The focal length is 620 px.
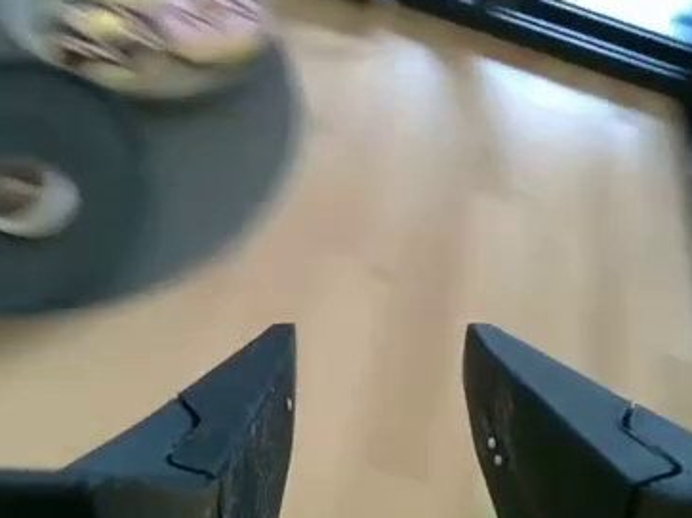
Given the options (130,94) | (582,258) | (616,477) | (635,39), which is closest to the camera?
(616,477)

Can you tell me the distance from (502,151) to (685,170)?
18.7cm

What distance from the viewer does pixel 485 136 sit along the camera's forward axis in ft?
1.740

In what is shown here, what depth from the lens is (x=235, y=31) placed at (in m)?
0.472

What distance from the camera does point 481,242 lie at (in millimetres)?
460

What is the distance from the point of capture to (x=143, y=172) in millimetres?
379

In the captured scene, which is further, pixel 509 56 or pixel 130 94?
pixel 509 56

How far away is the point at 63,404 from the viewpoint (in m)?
0.318

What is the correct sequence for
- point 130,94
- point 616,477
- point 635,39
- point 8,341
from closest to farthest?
1. point 616,477
2. point 8,341
3. point 130,94
4. point 635,39

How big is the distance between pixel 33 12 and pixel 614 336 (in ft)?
1.615

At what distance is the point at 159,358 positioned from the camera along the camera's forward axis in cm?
34.6

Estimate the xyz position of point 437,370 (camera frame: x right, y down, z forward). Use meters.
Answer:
(0.056, 0.069, 0.390)

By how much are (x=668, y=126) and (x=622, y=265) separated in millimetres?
210

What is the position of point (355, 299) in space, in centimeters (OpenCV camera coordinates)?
(0.5, 2.6, 40.3)

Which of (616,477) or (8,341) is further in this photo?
(8,341)

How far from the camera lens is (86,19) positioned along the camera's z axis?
434 millimetres

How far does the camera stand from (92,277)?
349 millimetres

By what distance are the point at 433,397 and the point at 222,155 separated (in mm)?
221

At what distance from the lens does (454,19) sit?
61.6 centimetres

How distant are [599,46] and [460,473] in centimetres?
47.6

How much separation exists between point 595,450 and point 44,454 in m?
0.305

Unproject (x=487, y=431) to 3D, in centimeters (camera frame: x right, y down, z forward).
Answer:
(2.1, 2.6, 9.6)
